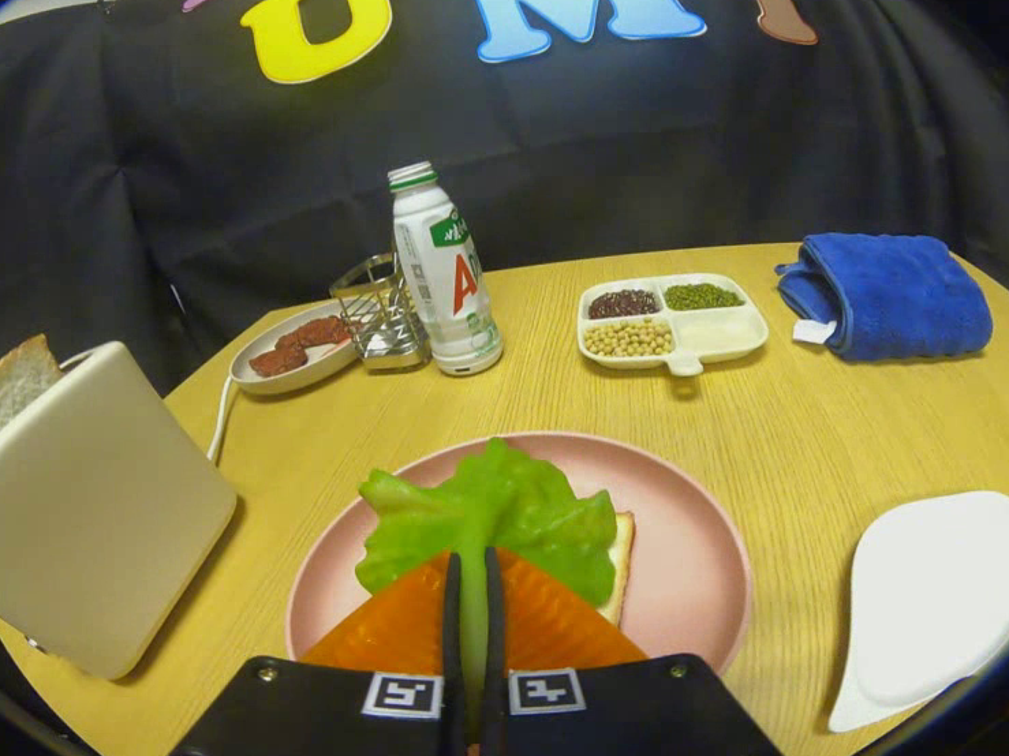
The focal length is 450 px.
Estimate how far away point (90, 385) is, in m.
0.188
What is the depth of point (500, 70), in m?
0.536
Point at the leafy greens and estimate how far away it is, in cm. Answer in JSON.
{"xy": [492, 512], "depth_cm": 15.9}
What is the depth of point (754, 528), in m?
0.185
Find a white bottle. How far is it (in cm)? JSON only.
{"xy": [444, 273], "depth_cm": 34.7}
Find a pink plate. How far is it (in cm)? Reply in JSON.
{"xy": [713, 553], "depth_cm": 16.1}
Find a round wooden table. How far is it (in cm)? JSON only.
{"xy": [819, 430], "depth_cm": 22.4}
